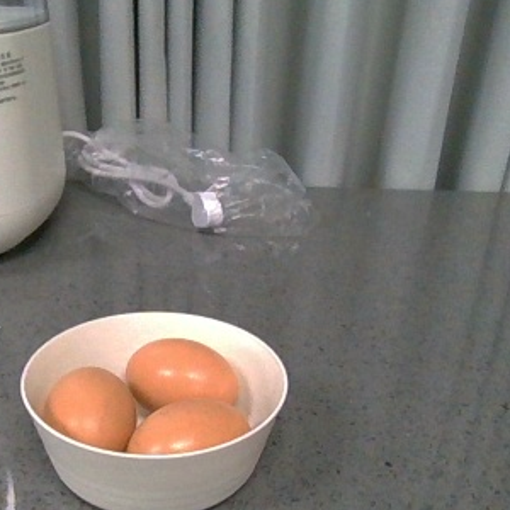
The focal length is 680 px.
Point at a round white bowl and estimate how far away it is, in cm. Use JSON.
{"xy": [135, 485], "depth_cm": 27.0}
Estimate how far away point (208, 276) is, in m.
0.517
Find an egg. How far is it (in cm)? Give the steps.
Position in the image: (89, 403)
Opposite edges: (53, 386), (135, 427)
Size in the image = √((135 - 53)² + (427 - 386)²) = 92 px
True size ≈ 4.3 cm
Distance from the camera = focal length × true size / size in the image = 680 × 4.3 / 92 = 31.8 cm
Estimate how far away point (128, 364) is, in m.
0.342
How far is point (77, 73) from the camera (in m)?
0.676
